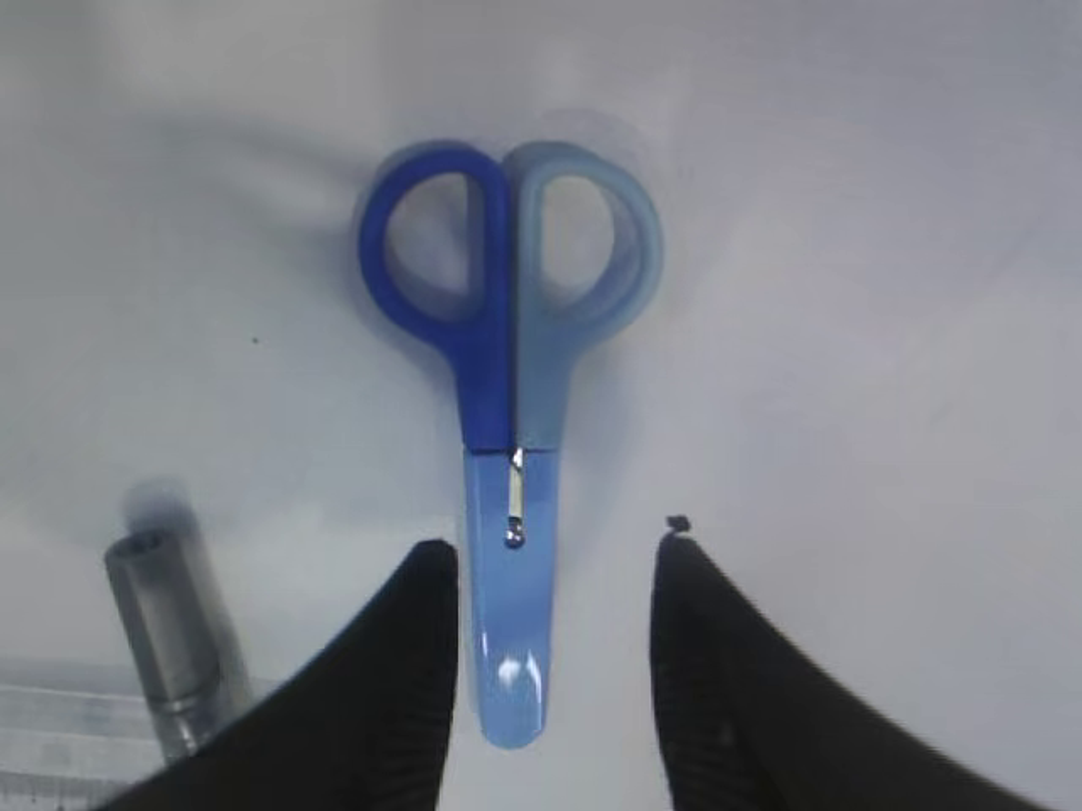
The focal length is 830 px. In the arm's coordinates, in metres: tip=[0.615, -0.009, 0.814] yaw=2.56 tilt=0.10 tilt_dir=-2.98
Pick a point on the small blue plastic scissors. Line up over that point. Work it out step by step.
Small blue plastic scissors: at (508, 423)
Where the gripper would land: (539, 477)
Offset right in the picture ≈ -0.007 m
Offset up in the picture ≈ 0.012 m
Picture right, in the arm's axes = (cos(yaw), sin(yaw)) = (cos(2.56), sin(2.56)) = (-0.836, 0.549)
Picture up, in the arm's axes = (-sin(yaw), cos(yaw)) = (-0.549, -0.836)
Move = offset right · picture right + offset up · picture up = -0.007 · (-0.836, 0.549) + 0.012 · (-0.549, -0.836) = (-0.001, -0.014) m
Goal = tip + move = (0.615, -0.009) + (-0.001, -0.014) = (0.614, -0.023) m
Distance to move = √((-0.001)² + (-0.014)²) = 0.014 m
Lined up already (within 0.02 m)? 0.014 < 0.02, so yes
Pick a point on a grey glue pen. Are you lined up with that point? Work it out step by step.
Grey glue pen: at (166, 634)
Where the gripper would land: (539, 477)
Offset right in the picture ≈ -0.070 m
Offset up in the picture ≈ -0.027 m
Picture right, in the arm's axes = (cos(yaw), sin(yaw)) = (cos(2.56), sin(2.56)) = (-0.836, 0.549)
Picture up, in the arm's axes = (-sin(yaw), cos(yaw)) = (-0.549, -0.836)
Move = offset right · picture right + offset up · picture up = -0.070 · (-0.836, 0.549) + (-0.027) · (-0.549, -0.836) = (0.073, -0.016) m
Goal = tip + move = (0.615, -0.009) + (0.073, -0.016) = (0.688, -0.025) m
Distance to move = √(0.073² + (-0.016)²) = 0.075 m
Lined up (within 0.02 m)? 0.075 ≥ 0.02, so no
